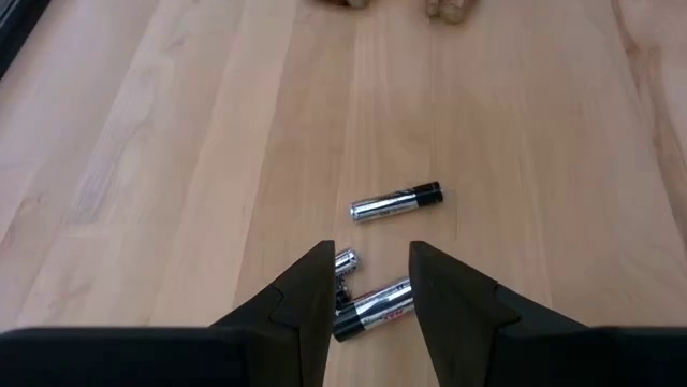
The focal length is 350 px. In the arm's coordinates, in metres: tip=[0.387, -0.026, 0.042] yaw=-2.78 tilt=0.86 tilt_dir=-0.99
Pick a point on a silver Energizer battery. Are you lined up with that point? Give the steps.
Silver Energizer battery: at (384, 304)
Where the gripper would land if lowered vertically: (395, 287)
Error right in the picture ≈ -0.005 m
Error up in the picture ≈ -0.007 m
Picture right, in the arm's axes = (cos(yaw), sin(yaw)) = (cos(-2.78), sin(-2.78)) = (-0.935, -0.354)
Picture up, in the arm's axes = (-sin(yaw), cos(yaw)) = (0.354, -0.935)
Move = error right × picture right + error up × picture up = -0.005 × (-0.935, -0.354) + (-0.007) × (0.354, -0.935) = (0.002, 0.008) m
Goal = tip + move = (0.387, -0.026) + (0.002, 0.008) = (0.389, -0.018) m
Length of the move = √(0.002² + 0.008²) = 0.008 m
Lined up (within 0.02 m)? 0.008 < 0.02, so yes
